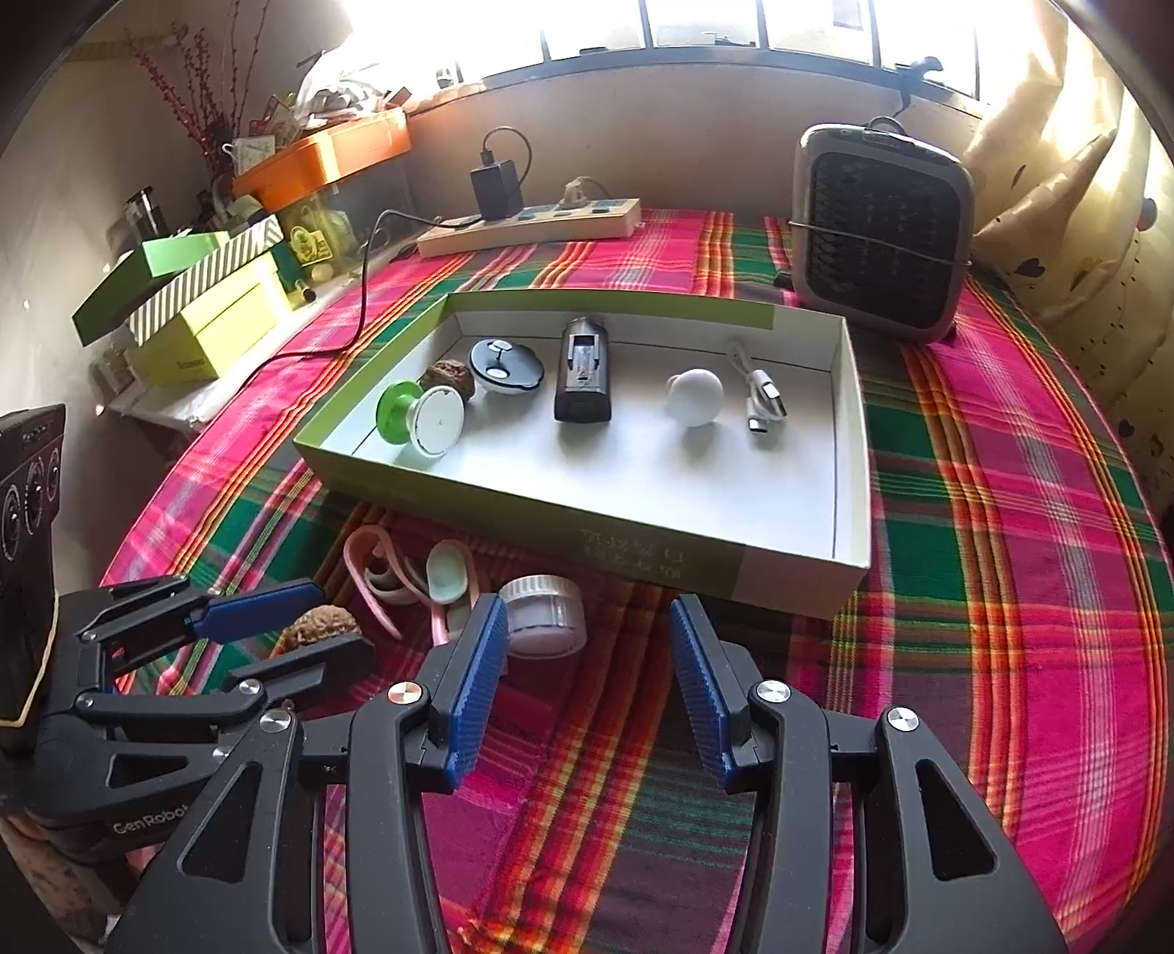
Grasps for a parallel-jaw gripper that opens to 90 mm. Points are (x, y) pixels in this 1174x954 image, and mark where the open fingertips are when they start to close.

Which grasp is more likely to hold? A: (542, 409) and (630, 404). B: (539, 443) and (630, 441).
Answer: A

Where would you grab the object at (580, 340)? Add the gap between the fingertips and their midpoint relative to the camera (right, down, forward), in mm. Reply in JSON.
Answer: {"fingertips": [[544, 385], [632, 377]], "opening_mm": 45, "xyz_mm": [2, -57, 226]}

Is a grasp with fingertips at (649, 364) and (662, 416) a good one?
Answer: No

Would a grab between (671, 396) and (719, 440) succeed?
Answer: Yes

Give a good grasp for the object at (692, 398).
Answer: [[652, 418], [733, 407]]

